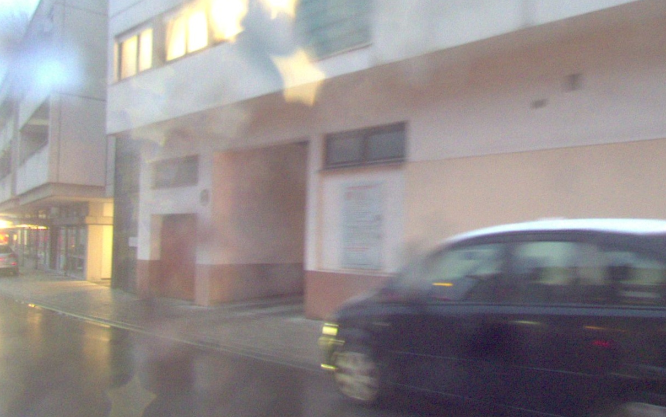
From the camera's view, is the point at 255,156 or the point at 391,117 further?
the point at 255,156

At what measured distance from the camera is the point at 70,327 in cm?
1078

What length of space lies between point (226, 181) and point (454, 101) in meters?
6.75

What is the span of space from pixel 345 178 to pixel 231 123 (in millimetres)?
3837

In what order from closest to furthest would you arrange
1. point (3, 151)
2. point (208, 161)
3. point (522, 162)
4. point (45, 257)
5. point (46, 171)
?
point (522, 162) < point (208, 161) < point (46, 171) < point (45, 257) < point (3, 151)

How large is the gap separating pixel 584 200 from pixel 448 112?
2.55 meters

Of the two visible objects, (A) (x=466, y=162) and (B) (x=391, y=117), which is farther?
(B) (x=391, y=117)

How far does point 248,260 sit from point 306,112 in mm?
4480

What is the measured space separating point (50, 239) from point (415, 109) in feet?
90.4

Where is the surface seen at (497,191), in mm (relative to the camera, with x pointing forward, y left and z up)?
(7630, -2343, 244)

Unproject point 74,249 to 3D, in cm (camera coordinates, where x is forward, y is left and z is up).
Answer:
(2605, 1138, -177)

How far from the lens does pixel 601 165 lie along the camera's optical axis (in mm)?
6574

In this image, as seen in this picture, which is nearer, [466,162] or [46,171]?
[466,162]

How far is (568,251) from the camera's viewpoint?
149 inches

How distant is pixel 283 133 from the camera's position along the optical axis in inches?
445

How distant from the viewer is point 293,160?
1477 cm

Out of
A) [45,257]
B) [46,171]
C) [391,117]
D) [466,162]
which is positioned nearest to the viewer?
[466,162]

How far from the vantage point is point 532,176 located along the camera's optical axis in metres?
7.25

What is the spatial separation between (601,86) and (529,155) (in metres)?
1.25

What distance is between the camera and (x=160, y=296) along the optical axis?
1537 cm

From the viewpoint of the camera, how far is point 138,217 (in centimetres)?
1676

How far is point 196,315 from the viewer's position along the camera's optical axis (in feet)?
40.7

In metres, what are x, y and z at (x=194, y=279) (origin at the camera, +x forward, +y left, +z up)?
(14.07, 3.38, -1.72)
